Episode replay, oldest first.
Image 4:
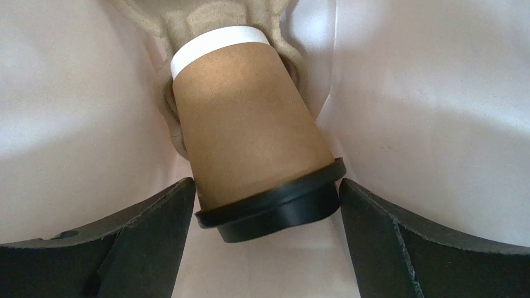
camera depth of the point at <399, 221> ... 87 mm
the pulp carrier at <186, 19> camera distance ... 153 mm
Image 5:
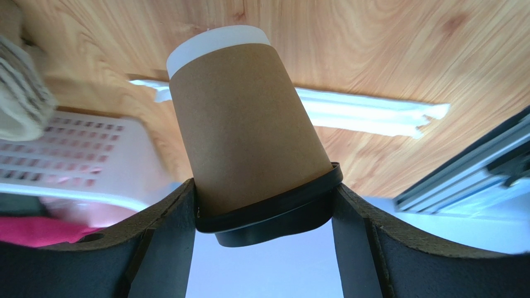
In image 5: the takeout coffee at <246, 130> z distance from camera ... 120 mm
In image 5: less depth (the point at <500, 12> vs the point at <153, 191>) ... The point at <500, 12>
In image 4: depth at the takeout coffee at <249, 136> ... 123 mm
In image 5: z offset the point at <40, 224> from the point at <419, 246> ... 167 mm
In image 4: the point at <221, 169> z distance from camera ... 125 mm
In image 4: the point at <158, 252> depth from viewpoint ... 100 mm
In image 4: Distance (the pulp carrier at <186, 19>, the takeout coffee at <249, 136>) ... 85 mm
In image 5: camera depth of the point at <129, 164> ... 259 mm
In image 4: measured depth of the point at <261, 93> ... 131 mm
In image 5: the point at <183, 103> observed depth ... 137 mm
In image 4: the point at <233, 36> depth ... 144 mm
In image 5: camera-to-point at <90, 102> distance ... 282 mm
